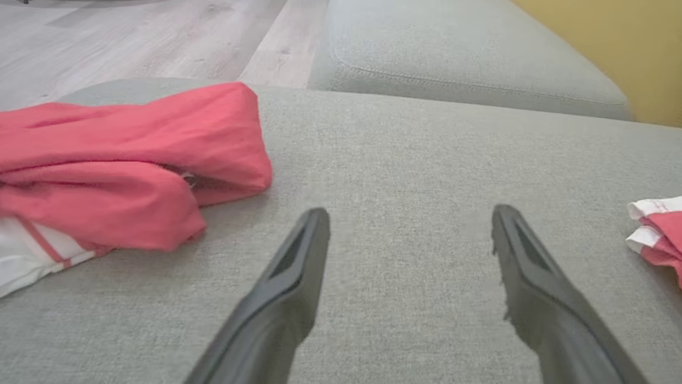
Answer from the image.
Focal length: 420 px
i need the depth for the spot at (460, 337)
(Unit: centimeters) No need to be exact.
It's about 21 cm away.
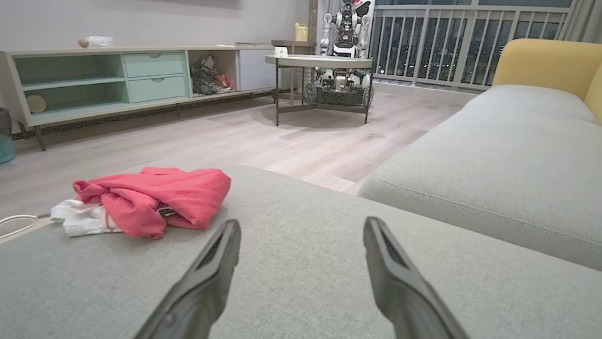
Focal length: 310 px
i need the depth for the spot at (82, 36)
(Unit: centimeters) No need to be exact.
It's about 178 cm away.
